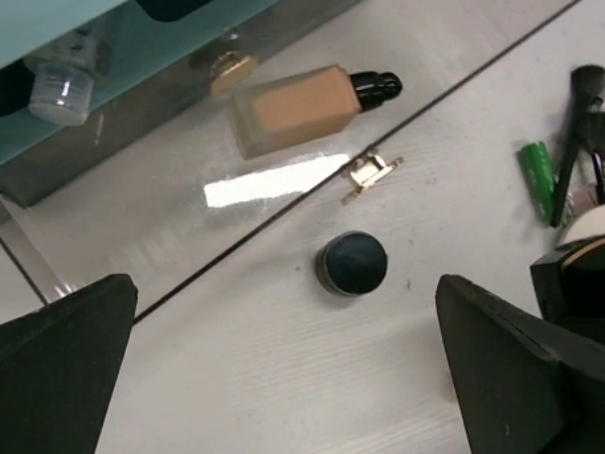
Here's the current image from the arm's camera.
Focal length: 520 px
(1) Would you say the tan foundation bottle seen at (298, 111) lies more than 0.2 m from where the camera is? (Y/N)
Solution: Y
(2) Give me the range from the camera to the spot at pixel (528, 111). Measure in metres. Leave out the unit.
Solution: 0.453
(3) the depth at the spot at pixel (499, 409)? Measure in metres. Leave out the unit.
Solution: 0.104
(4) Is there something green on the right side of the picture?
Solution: Yes, there is a small green cylindrical item on the right side.
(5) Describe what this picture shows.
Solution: A gripper's two dark fingers reach over a pale surface with cosmetics on it, next to a clear case with a gold-coloured clasp.
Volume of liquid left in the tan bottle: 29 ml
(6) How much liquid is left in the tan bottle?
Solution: There is 29 ml of liquid left in the tan bottle.
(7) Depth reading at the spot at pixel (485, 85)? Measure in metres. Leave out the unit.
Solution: 0.449
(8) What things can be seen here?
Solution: There is a bottle of tan liquid, a round black-topped container, a gold-coloured clasp, a clear-capped container, a green cylindrical item, dark brush-like items and two dark gripper fingers.
